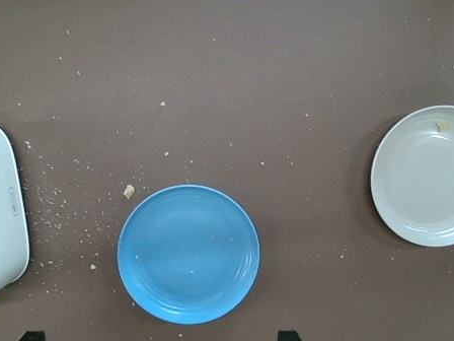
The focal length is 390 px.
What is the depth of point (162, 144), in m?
0.555
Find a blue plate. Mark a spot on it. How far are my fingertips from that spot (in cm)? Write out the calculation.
Where the fingertips would meet: at (163, 339), depth ~ 16.4 cm
Blue plate: at (187, 253), depth ~ 56.3 cm
Forward = object depth - fingertip depth = 56.3 - 16.4 = 39.9 cm
Right of the fingertips ~ 1.0 cm
Down from the fingertips ~ 2.6 cm
Distance = sqrt(forward**2 + right**2 + down**2) = sqrt(39.9**2 + 1.0**2 + 2.6**2) = 40.0 cm
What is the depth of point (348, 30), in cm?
54.7
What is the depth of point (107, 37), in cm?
54.0
